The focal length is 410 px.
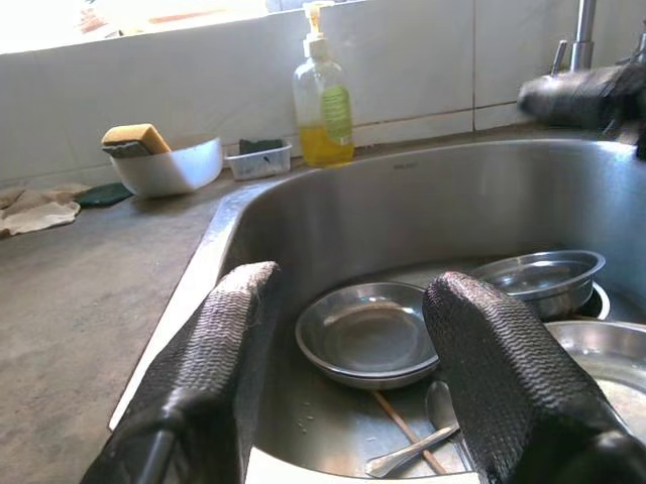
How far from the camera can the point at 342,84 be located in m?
0.508

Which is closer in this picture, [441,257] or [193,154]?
[193,154]

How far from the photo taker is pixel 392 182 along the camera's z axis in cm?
56.1

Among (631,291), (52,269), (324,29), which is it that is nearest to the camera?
(52,269)

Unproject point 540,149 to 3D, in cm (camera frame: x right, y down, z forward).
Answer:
(27.3, -11.6, 51.7)

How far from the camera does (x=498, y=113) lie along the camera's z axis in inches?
23.49

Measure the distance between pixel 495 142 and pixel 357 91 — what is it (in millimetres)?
199

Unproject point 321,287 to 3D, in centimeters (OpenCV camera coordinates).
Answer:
(-0.5, 6.4, 56.1)

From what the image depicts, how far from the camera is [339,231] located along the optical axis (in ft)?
1.847

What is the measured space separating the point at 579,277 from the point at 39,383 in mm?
472

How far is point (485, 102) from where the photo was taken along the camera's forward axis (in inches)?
23.23

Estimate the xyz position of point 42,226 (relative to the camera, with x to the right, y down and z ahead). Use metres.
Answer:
(-0.323, -0.017, 0.466)

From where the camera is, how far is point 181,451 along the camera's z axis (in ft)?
0.192

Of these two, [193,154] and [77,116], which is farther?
[77,116]

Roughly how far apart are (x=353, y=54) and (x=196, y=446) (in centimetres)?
57.1

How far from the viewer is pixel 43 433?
0.168 metres

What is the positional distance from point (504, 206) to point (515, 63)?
20.4 centimetres

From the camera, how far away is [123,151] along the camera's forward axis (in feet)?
1.505

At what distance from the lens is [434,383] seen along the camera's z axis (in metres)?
0.415

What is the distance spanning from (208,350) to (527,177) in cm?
55.7

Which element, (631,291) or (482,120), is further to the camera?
(482,120)

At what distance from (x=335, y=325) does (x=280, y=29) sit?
0.391 meters

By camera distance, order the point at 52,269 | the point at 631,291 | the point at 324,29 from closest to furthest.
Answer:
the point at 52,269 → the point at 631,291 → the point at 324,29
